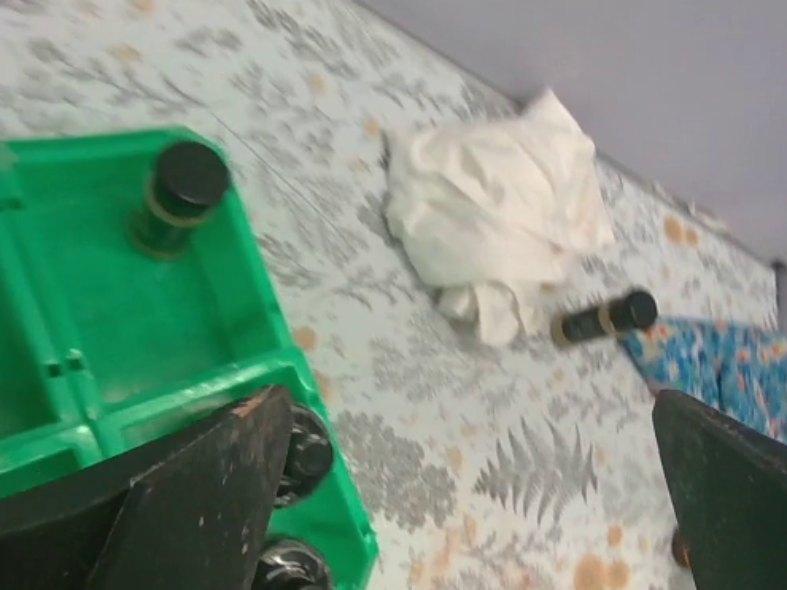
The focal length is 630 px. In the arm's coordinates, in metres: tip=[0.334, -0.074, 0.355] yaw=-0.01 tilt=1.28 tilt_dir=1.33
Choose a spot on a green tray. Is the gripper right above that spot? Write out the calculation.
Green tray: at (113, 347)
Going straight down, the gripper lands at: (154, 480)
Error right in the image: about -0.038 m
Error up in the image: about 0.081 m
Image right, in the arm's axes = (cos(yaw), sin(yaw)) = (cos(-0.01), sin(-0.01)) = (1.000, -0.010)
Image up, in the arm's axes = (-sin(yaw), cos(yaw)) = (0.010, 1.000)
Move = error right * image right + error up * image up = -0.038 * (1.000, -0.010) + 0.081 * (0.010, 1.000) = (-0.037, 0.081) m
Goal = tip + move = (0.334, -0.074) + (-0.037, 0.081) = (0.297, 0.007) m
Distance to move = sqrt((-0.037)^2 + 0.081^2) = 0.089 m
Lined up (within 0.02 m)? 0.089 >= 0.02, so no
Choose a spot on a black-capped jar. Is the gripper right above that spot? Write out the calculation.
Black-capped jar: at (191, 177)
Going straight down, the gripper lands at: (154, 480)
Error right in the image: about -0.030 m (as if seen from straight overhead; perspective puts the point's pixel right of the landing spot)
Error up in the image: about 0.156 m
Image right, in the arm's axes = (cos(yaw), sin(yaw)) = (cos(-0.01), sin(-0.01)) = (1.000, -0.010)
Image up, in the arm's axes = (-sin(yaw), cos(yaw)) = (0.010, 1.000)
Move = error right * image right + error up * image up = -0.030 * (1.000, -0.010) + 0.156 * (0.010, 1.000) = (-0.028, 0.156) m
Goal = tip + move = (0.334, -0.074) + (-0.028, 0.156) = (0.306, 0.082) m
Distance to move = sqrt((-0.028)^2 + 0.156^2) = 0.158 m
Lined up (within 0.02 m)? 0.158 >= 0.02, so no
